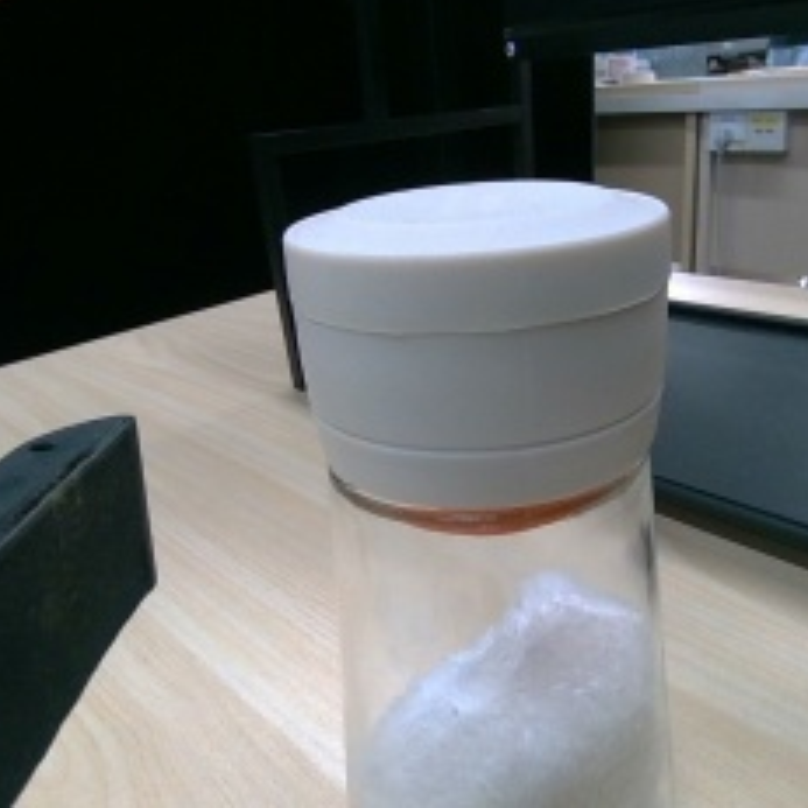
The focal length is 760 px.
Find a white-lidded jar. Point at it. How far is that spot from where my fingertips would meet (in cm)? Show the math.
Where the fingertips would meet: pixel (503, 433), depth ~ 11.2 cm
White-lidded jar: pixel (477, 292), depth ~ 9.6 cm
Forward = object depth - fingertip depth = 9.6 - 11.2 = -1.6 cm
Right of the fingertips ~ -0.5 cm
Down from the fingertips ~ -1.9 cm
Straight-line distance = sqrt(forward**2 + right**2 + down**2) = sqrt((-1.6)**2 + (-0.5)**2 + (-1.9)**2) = 2.5 cm
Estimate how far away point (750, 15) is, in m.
0.380
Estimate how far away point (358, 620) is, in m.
0.127
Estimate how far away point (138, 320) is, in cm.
143.0
